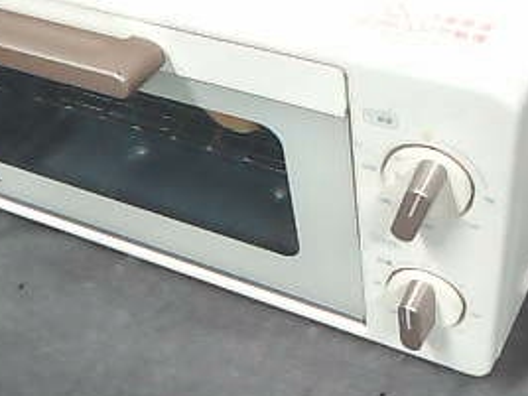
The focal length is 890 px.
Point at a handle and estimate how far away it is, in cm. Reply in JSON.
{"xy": [111, 66], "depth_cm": 34.7}
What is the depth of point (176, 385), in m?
0.48
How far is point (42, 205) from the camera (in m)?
0.54
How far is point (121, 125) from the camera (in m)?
0.50
